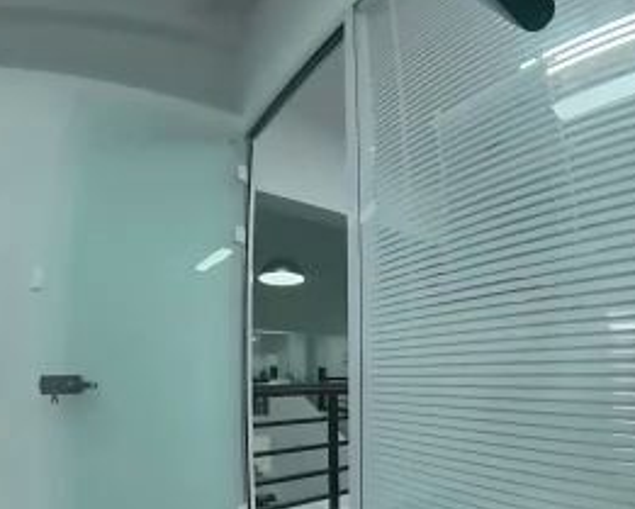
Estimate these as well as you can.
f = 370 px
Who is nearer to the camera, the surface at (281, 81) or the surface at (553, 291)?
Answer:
The surface at (553, 291).
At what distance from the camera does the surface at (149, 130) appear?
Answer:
~1.762m.
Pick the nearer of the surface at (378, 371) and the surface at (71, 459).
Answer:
The surface at (378, 371).
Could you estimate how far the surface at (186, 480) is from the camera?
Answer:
~1.355m.
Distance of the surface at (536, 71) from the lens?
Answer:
~0.713m.
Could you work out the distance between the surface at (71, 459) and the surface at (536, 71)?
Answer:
~1.916m.
